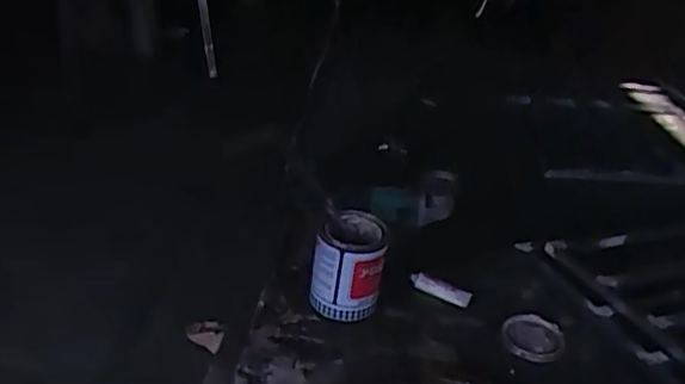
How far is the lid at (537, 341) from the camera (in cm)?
101.6
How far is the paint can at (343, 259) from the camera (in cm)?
102.3
